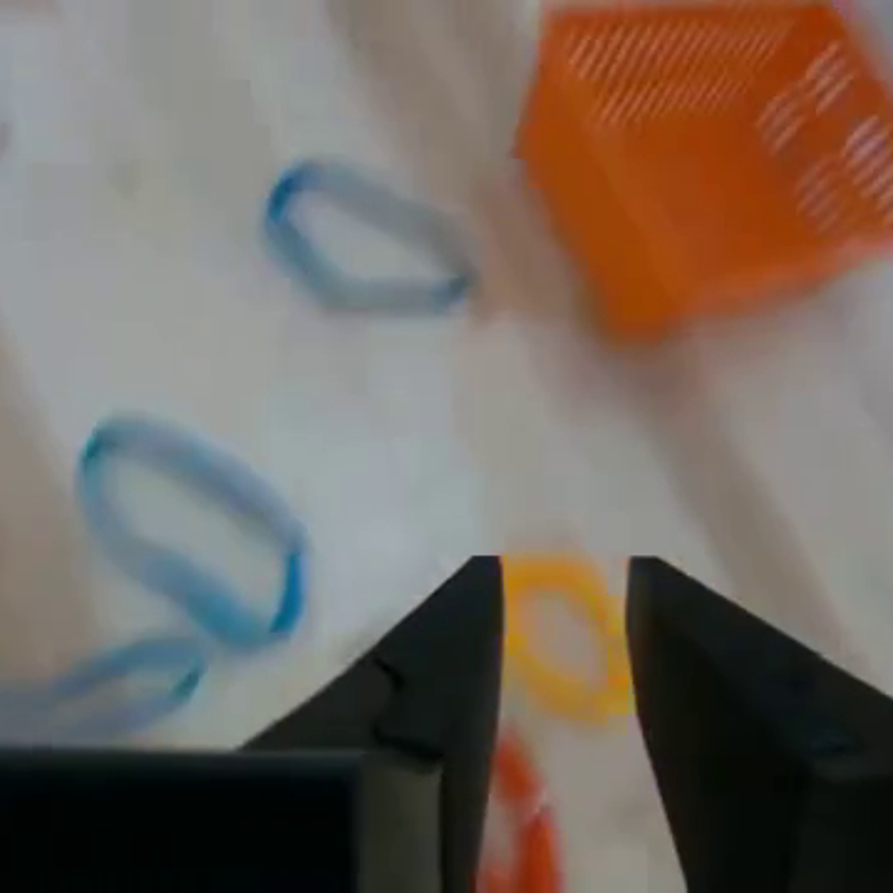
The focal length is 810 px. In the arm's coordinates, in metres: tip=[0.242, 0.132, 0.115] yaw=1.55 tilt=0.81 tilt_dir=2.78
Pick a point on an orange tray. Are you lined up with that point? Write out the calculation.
Orange tray: pixel (737, 150)
Where the gripper would land if it went straight down: (371, 693)
Gap right in the image ≈ 0.148 m
Gap up in the image ≈ 0.236 m
Image right, in the arm's axes = (cos(yaw), sin(yaw)) = (cos(1.55), sin(1.55)) = (0.021, 1.000)
Image up, in the arm's axes = (-sin(yaw), cos(yaw)) = (-1.000, 0.021)
Move = gap right × image right + gap up × image up = 0.148 × (0.021, 1.000) + 0.236 × (-1.000, 0.021) = (-0.233, 0.153) m
Target = tip + move = (0.242, 0.132) + (-0.233, 0.153) = (0.009, 0.285) m
Distance to move = √((-0.233)² + 0.153²) = 0.279 m
Lined up (within 0.02 m)? 0.279 ≥ 0.02, so no
